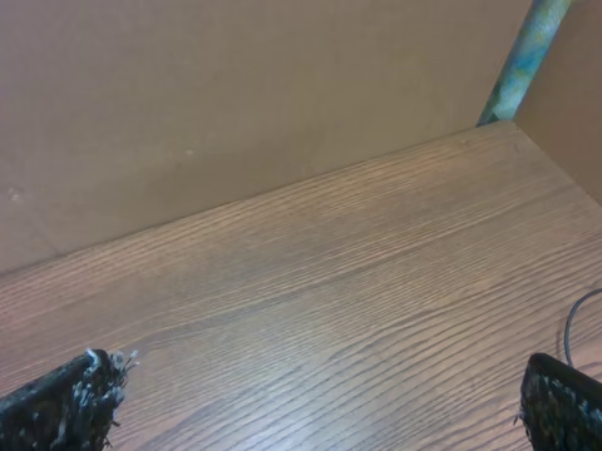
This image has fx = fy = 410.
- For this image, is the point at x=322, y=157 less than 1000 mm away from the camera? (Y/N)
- Y.
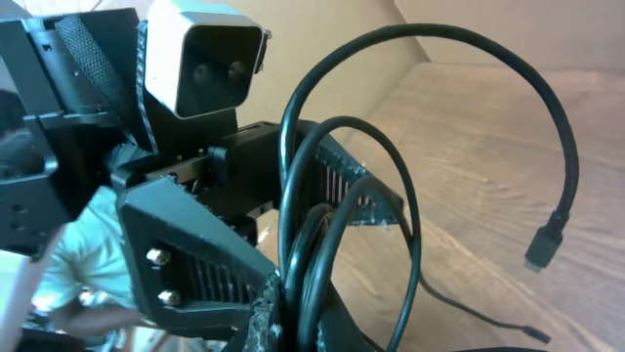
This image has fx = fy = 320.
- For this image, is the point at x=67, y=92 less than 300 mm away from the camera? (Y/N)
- Y.
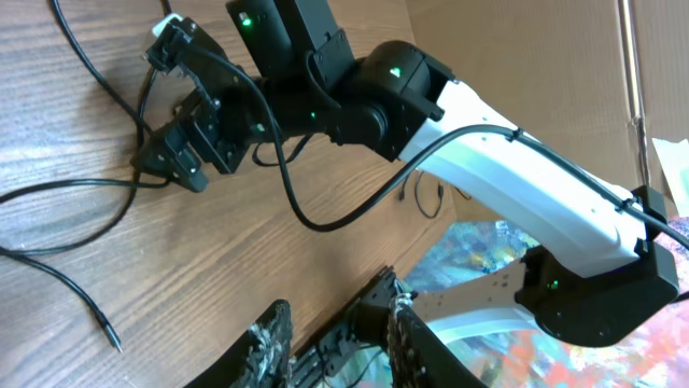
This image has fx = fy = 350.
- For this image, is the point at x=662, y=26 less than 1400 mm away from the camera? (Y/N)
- Y.
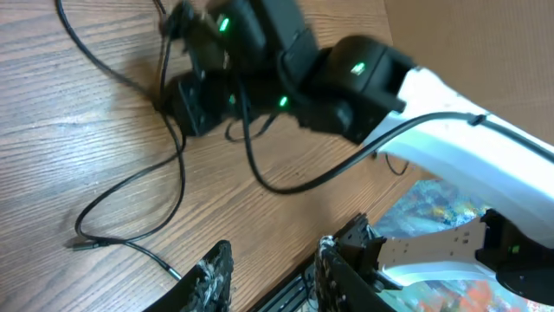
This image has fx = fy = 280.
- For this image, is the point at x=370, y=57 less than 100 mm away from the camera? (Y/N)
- N.
